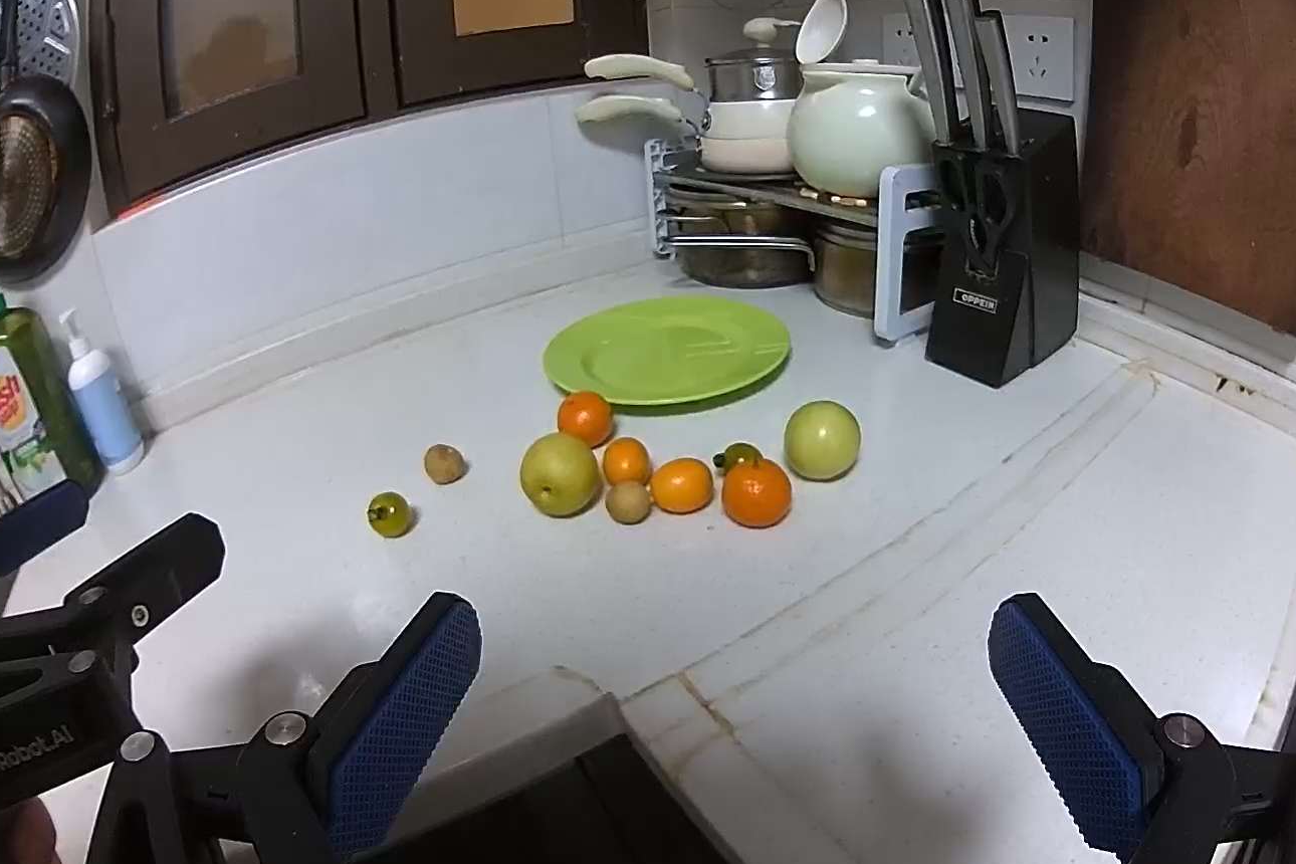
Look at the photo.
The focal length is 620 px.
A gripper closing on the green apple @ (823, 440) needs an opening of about 0.05 meters.
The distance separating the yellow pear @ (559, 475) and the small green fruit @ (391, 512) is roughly 0.12 meters.
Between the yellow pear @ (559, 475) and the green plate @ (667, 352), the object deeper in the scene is the green plate.
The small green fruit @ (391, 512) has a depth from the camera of 0.35 meters.
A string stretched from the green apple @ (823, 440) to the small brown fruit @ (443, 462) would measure 0.26 meters.
